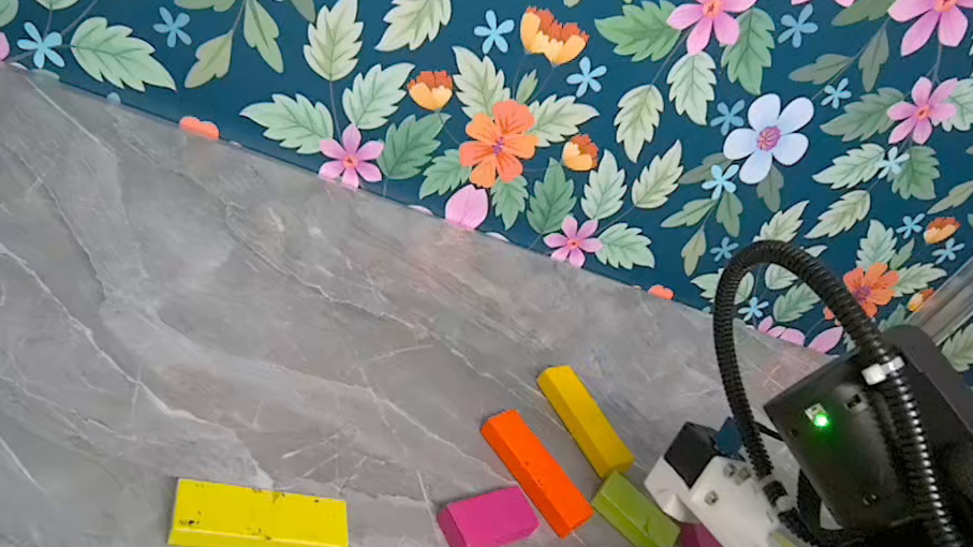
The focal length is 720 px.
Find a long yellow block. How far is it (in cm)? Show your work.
Position in the image: (225, 518)
Endpoints: (173, 512), (347, 528)
Size in the image = √((347 - 173)² + (528 - 512)²) = 175 px
Actual size ≈ 8.7 cm
Distance = focal length · actual size / size in the image = 720 · 8.7 / 175 = 35.8 cm
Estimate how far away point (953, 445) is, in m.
0.274
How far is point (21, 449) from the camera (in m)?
0.351
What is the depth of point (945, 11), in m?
0.630
